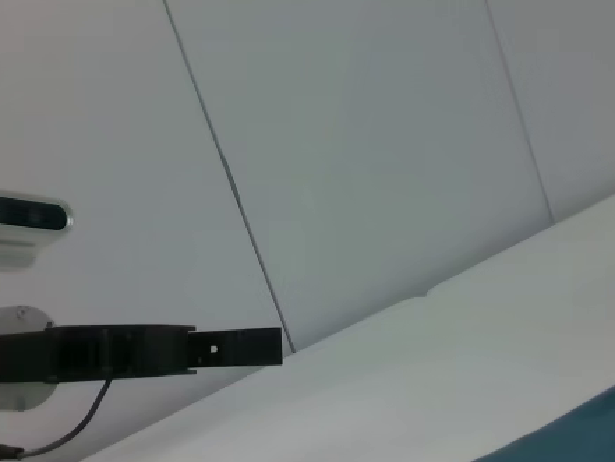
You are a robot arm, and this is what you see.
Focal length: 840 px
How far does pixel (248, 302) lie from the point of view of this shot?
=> 95.5 centimeters
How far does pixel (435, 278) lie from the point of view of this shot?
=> 103.7 centimeters
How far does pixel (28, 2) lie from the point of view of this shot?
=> 83.2 centimeters
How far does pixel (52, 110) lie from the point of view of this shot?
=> 85.2 centimeters
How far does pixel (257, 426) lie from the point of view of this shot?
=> 78.0 centimeters
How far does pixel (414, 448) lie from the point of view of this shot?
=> 62.8 centimeters
